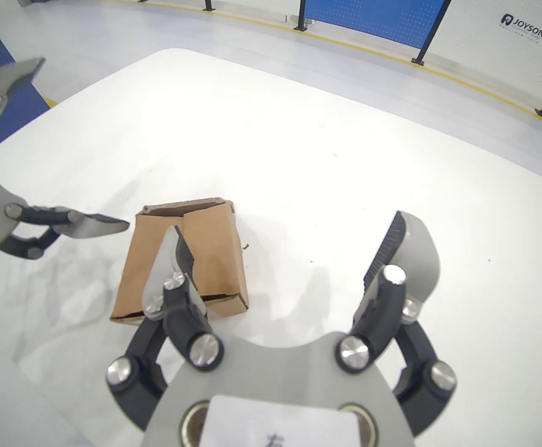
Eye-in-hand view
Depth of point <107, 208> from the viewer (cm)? 24.6
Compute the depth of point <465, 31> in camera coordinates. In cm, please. 188.1
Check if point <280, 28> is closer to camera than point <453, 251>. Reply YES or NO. NO
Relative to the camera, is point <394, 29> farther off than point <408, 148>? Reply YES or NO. YES
